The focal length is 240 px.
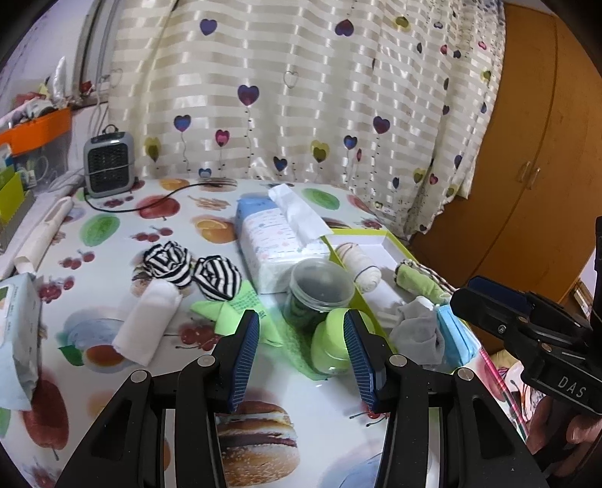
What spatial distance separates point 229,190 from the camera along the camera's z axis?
19.35 inches

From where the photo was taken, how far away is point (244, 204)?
331 millimetres

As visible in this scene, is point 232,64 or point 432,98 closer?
point 232,64

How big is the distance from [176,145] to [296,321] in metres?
0.543

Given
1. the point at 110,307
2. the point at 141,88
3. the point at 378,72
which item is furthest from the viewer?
the point at 378,72

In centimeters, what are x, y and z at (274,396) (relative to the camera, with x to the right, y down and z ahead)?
(-2.5, 14.2, 18.4)

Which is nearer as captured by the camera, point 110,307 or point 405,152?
point 110,307

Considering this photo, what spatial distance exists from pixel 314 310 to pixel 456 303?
0.450ft

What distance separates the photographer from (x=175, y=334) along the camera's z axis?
0.207m

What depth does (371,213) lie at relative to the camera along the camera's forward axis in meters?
0.562

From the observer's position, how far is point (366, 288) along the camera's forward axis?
0.293 m

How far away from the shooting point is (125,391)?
50 mm

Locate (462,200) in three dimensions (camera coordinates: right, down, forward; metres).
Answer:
(0.735, -0.209, 0.877)

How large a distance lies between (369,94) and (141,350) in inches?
33.34

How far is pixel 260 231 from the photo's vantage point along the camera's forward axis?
10.93 inches

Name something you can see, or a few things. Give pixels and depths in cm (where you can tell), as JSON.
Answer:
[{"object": "tabletop", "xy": [110, 225], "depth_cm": 30.8}, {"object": "green cloth", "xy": [240, 312]}, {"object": "white rolled cloth", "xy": [148, 326], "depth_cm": 18.7}]

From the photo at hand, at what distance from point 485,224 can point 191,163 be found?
1.113 metres

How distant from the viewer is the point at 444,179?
2.749 feet
